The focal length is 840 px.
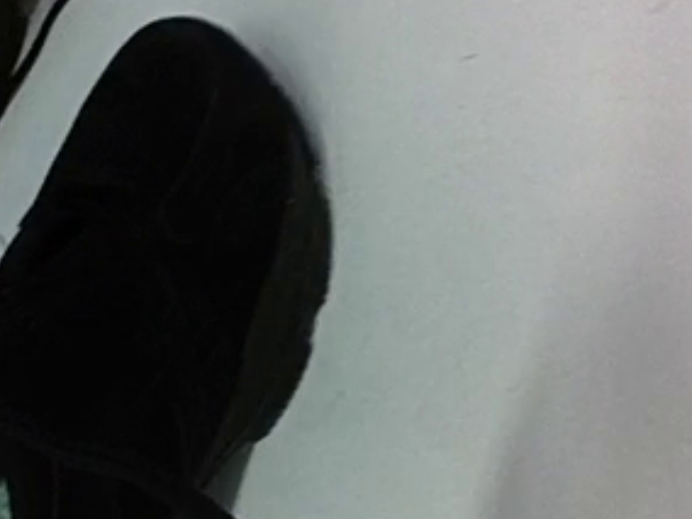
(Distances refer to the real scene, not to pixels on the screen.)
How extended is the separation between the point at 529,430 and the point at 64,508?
15.0 cm

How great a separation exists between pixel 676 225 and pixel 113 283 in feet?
0.633

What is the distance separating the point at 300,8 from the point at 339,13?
0.78 inches

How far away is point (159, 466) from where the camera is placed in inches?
9.37

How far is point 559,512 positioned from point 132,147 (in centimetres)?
18.5

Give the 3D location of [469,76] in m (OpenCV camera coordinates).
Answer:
(0.050, -0.073, 0.332)

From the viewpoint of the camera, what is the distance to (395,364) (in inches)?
11.51

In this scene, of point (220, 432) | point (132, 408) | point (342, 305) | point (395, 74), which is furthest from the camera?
point (395, 74)

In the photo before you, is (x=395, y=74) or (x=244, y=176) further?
(x=395, y=74)

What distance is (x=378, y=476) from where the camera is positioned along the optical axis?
0.278m

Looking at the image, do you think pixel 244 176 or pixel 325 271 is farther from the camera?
pixel 325 271

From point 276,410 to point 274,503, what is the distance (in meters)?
0.033

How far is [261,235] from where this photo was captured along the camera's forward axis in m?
0.280

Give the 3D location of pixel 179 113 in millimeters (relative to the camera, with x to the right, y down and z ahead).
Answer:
(-56, -51, 281)

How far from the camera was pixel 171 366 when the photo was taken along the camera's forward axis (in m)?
0.244

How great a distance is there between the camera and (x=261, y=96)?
11.83 inches

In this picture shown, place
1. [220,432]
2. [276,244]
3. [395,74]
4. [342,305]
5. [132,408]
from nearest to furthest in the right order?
[132,408], [220,432], [276,244], [342,305], [395,74]

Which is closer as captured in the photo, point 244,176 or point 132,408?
point 132,408

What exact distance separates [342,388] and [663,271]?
12.1 centimetres

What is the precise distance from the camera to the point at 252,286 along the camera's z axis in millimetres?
274

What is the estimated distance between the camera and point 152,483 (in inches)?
9.27

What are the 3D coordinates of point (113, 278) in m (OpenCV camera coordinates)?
(-0.069, 0.006, 0.244)

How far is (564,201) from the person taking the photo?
300 millimetres
